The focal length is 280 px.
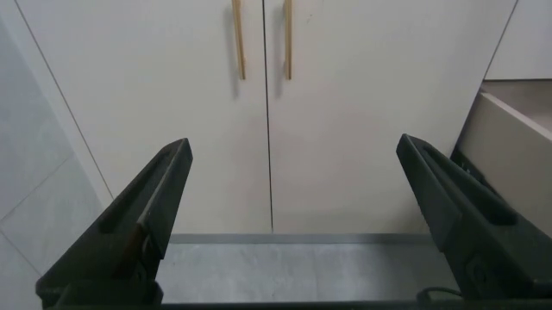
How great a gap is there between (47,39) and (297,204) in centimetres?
56.9

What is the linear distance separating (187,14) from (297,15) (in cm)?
17.0

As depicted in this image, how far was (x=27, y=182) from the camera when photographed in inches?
19.37

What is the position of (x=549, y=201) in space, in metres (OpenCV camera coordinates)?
(0.399, 0.064, 0.405)

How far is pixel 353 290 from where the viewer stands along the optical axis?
727 mm

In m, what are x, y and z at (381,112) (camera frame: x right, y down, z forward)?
(0.201, -0.085, 0.530)

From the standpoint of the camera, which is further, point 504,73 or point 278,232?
point 278,232

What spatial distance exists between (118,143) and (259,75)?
12.87 inches

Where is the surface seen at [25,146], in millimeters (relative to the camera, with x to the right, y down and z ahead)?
(-433, -19, 488)

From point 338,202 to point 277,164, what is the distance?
187mm

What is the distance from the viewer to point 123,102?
20.66 inches

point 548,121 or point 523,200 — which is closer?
point 523,200

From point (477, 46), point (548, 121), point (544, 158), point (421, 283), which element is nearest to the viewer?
point (544, 158)

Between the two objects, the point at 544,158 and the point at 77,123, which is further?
the point at 77,123

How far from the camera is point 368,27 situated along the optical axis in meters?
0.44

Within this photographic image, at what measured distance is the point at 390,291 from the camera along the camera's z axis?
2.383 feet

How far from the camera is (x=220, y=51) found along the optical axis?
1.531 ft

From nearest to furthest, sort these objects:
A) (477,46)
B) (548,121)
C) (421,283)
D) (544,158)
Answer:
(544,158) < (477,46) < (548,121) < (421,283)

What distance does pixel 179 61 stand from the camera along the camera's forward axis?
1.567 ft

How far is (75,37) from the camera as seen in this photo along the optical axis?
45.8 cm

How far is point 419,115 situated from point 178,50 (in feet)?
1.47

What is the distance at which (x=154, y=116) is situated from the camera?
54.1 centimetres

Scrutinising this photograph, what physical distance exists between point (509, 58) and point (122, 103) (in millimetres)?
681
